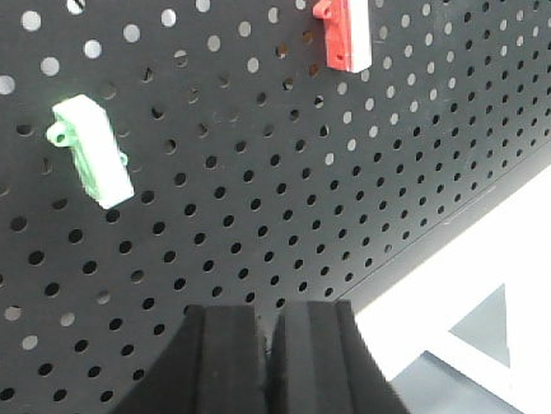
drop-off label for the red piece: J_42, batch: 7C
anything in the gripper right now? No, nothing held
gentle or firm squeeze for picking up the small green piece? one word Gentle
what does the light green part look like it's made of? Plastic, by the look
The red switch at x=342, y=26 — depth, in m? It's 0.273 m away.
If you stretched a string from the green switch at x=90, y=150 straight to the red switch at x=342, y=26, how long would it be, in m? Best guess: 0.124 m.
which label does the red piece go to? J_42
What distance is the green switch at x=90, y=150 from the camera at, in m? Somewhere near 0.216 m.
